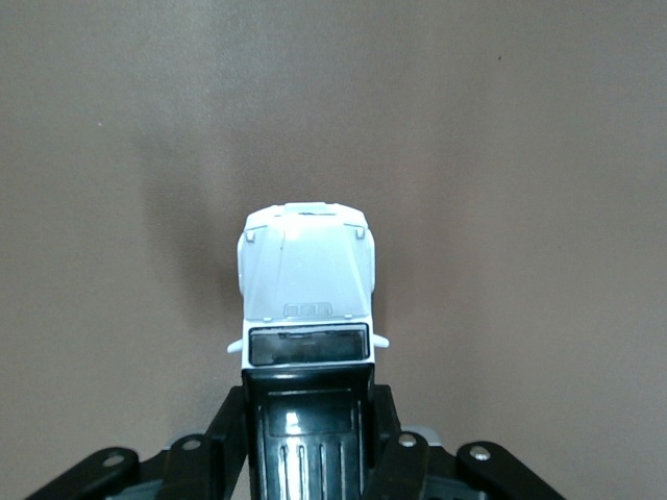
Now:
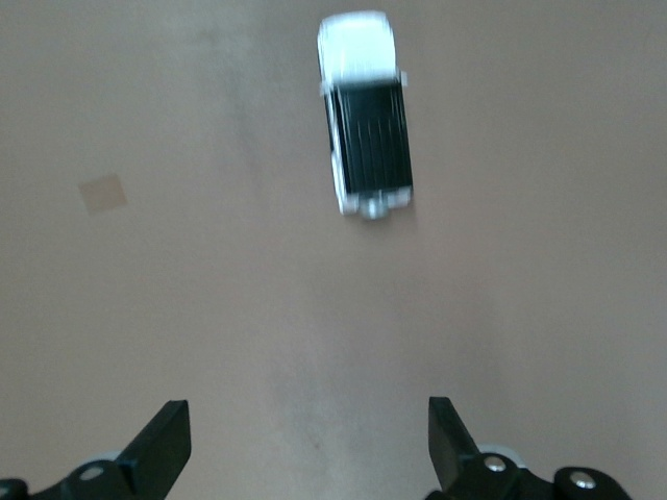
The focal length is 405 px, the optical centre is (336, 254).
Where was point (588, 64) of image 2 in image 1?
out of view
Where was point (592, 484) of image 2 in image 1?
on the gripper
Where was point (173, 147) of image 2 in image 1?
[11, 310]
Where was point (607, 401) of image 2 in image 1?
out of view
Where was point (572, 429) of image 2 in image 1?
out of view
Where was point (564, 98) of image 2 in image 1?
[650, 309]
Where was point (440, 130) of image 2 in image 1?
[466, 335]
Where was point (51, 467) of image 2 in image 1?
out of view
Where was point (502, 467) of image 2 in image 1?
on the gripper
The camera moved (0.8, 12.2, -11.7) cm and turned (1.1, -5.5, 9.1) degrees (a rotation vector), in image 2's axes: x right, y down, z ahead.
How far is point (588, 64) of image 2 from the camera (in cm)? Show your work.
In image 1: out of view, so can't triangulate
Depth by eye ≈ 29.9 cm
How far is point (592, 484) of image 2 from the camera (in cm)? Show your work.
In image 1: it moves with the camera, so can't triangulate
Depth by eye ≈ 9.2 cm
